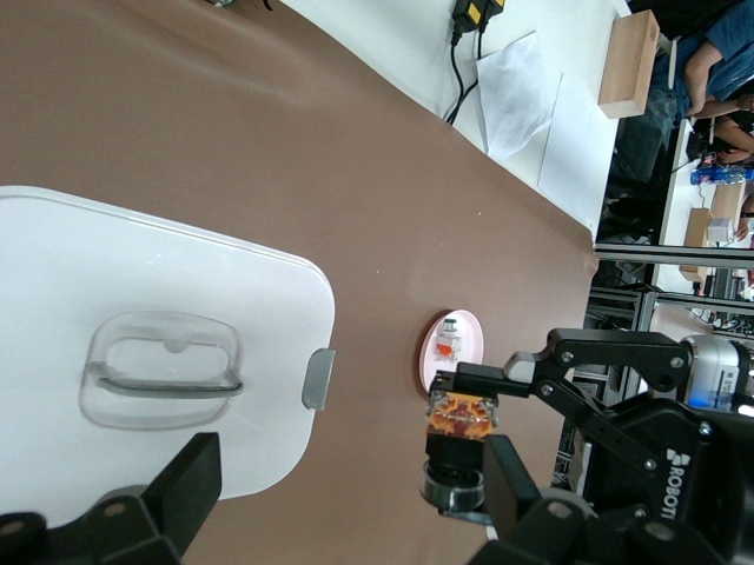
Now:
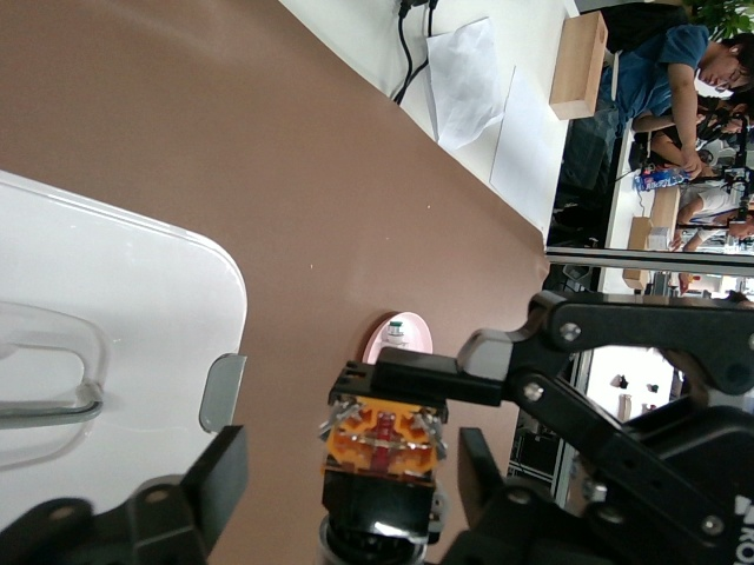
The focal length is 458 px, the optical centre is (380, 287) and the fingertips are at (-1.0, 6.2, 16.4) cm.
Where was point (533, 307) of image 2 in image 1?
[549, 338]
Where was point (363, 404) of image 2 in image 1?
[449, 396]
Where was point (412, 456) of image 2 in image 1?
[478, 425]
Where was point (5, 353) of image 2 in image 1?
[183, 348]
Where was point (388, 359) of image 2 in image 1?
[463, 370]
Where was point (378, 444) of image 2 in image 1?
[458, 418]
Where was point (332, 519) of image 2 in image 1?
[431, 461]
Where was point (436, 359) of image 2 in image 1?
[490, 369]
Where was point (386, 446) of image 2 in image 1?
[463, 420]
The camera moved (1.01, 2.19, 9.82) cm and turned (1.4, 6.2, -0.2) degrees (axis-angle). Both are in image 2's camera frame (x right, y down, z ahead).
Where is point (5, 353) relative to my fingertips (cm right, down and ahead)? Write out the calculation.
Match in image 1: (183, 348)
Lens distortion: small
Without the rotation = (183, 348) rotated by (-1.4, -6.2, 0.2) degrees = (120, 362)
Disparity in x = 120 - 5 = 115 px
Pixels from centre = 120 - 380 = -260 px
Depth = (focal length * move right - pixels from centre * move ahead) / disparity = (458 * 1.01 - (-260) * 9.82) / 115 = (462.58 - (-2553.2)) / 115 = 3015.78 / 115 = 26.2 cm
Right of the camera: about -21.7 cm
Down from the camera: about 3.8 cm
Offset = (right, down, depth) - fingertips = (-21.7, 3.8, 26.2) - (-1.0, 6.2, 16.4) = (-20.7, -2.4, 9.8) cm
Between the fingers? no
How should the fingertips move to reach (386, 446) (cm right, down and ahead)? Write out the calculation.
Match in image 1: (463, 420)
Lens distortion: small, but there's too little parallax to triangulate reliably
Depth: about 14.6 cm
Right of the camera = (x - centre x) * depth / focal length = (386 - 380) * 14.6 / 458 = 0.2 cm
Down from the camera = (y - centre y) * depth / focal length = (446 - 287) * 14.6 / 458 = 5.1 cm
Offset = (right, down, depth) - fingertips = (0.2, 5.1, 14.6) - (-1.0, 6.2, 16.4) = (1.2, -1.1, -1.8) cm
Between the fingers? maybe
